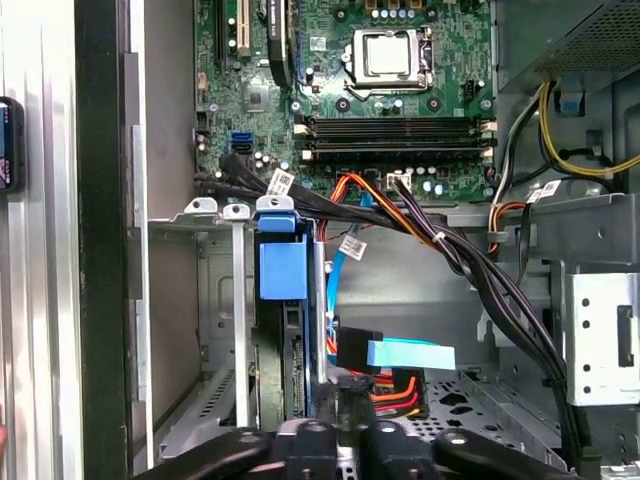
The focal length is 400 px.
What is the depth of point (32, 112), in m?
0.336
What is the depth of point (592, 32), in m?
0.240
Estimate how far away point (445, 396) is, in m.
0.298
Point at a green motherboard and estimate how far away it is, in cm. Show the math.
Location: (241, 102)
Endpoints: (196, 101), (492, 101)
Apparent size = 492 - 196 = 296 px
Physical size ≈ 24.2 cm
Distance from the camera = focal length · physical size / apparent size = 400 · 24.2 / 296 = 32.7 cm
